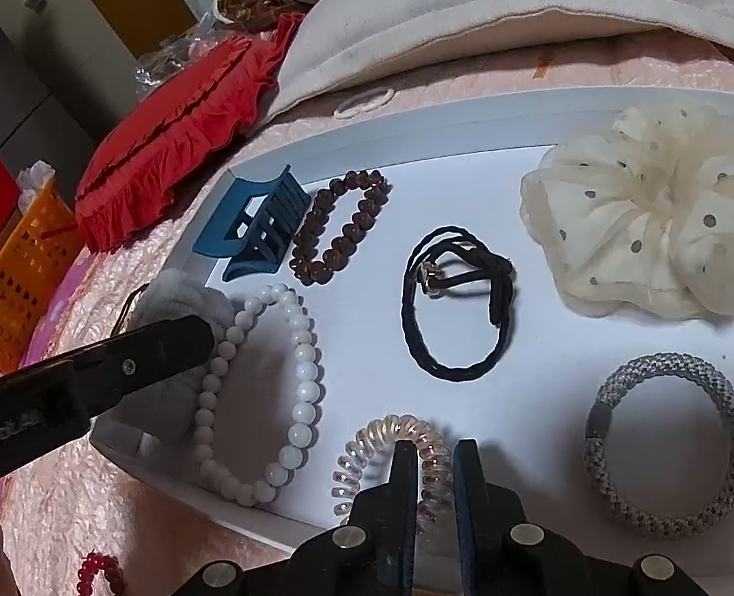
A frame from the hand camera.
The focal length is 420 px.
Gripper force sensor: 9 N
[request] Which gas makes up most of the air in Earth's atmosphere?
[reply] Nitrogen
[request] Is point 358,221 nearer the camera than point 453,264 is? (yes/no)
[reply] no
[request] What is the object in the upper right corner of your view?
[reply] It is a cream scrunchie with dark polka dots.
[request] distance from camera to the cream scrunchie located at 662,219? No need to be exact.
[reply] ~11 cm
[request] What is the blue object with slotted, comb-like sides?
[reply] It is a hair claw clip.
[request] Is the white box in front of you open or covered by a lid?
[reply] The white box is open, with no lid over it.
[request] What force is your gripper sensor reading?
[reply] 9 N
